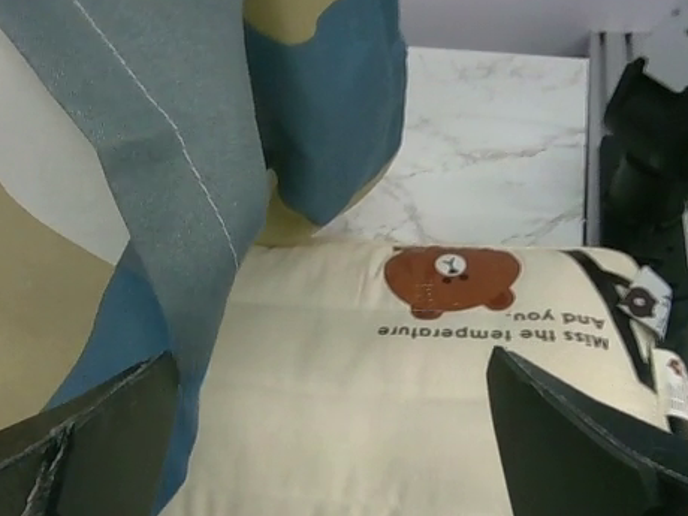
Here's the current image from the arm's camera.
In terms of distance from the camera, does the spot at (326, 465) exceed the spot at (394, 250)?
no
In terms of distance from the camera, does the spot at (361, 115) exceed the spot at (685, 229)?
no
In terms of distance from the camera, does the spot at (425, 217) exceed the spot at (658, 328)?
yes
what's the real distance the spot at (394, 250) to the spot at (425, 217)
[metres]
approx. 0.12 metres
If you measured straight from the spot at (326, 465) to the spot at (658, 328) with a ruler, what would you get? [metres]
approx. 0.23 metres
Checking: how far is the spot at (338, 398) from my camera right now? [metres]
approx. 0.37 metres
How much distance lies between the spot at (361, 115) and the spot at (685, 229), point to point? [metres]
approx. 0.35 metres
